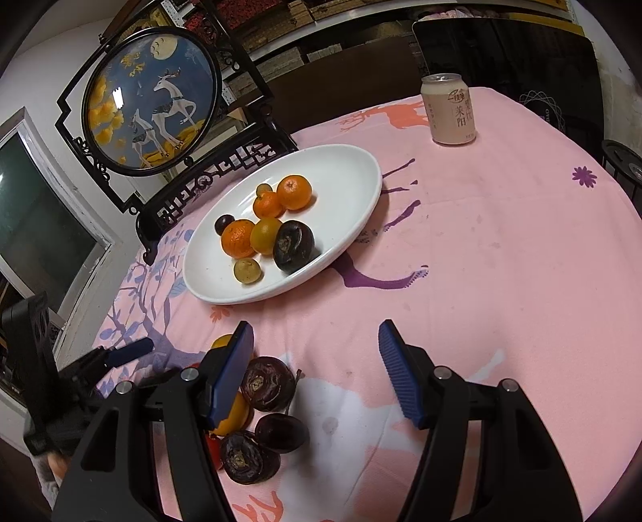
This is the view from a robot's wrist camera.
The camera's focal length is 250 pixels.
Input: Depth-wise, the drink can located at (448, 109) or point (246, 341): which comes first? Return JSON.
Output: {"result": "point (246, 341)"}
Input: how far point (131, 118) from the white plate located at (345, 169)
(Unit: cm) Roughly is fine. Return JSON.
Output: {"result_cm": 42}
Input: How far does the camera sit from the white plate located at (345, 169) (cm)? Roughly is fine. Return JSON.
Output: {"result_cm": 29}
Input: Distance of point (131, 118) from the lens (cm)? Roughly is fine. Return JSON.
Output: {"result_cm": 30}
